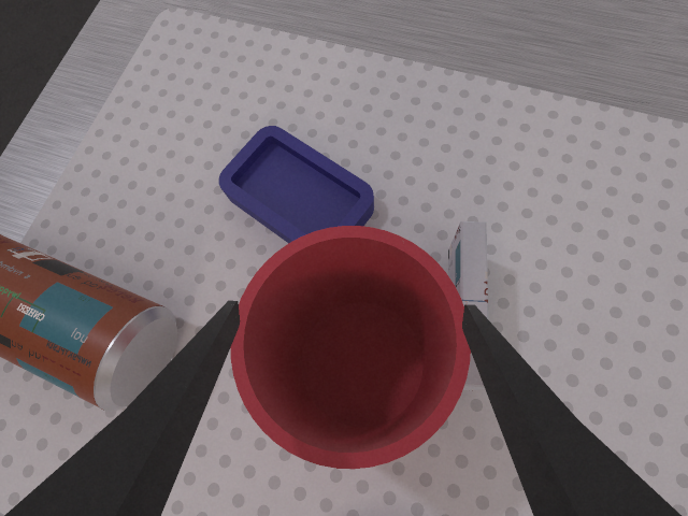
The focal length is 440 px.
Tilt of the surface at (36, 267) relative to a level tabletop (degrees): 48
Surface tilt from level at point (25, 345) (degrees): 29
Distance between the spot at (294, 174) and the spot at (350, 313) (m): 0.089
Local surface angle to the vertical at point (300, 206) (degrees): 90
